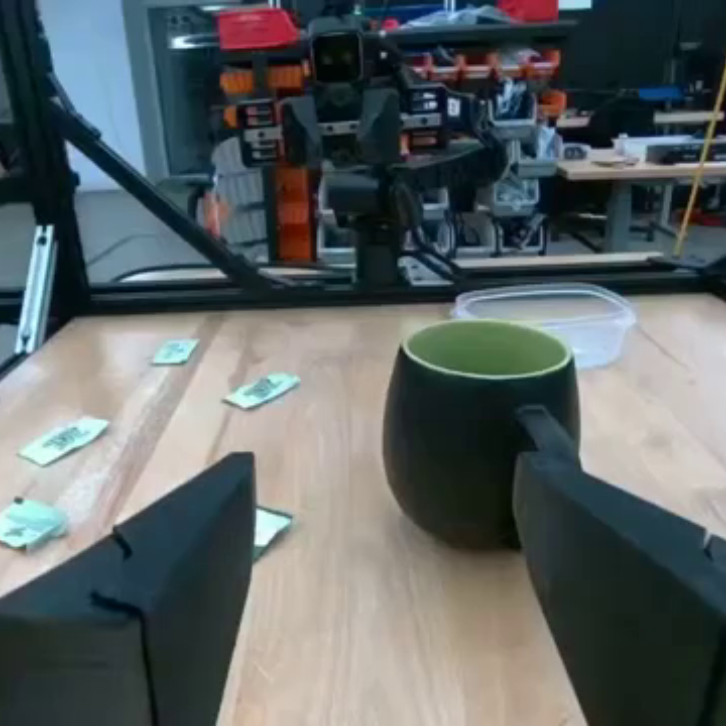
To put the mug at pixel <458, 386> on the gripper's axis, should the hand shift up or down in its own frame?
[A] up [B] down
B
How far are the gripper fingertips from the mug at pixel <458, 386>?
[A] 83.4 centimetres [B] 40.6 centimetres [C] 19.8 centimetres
C
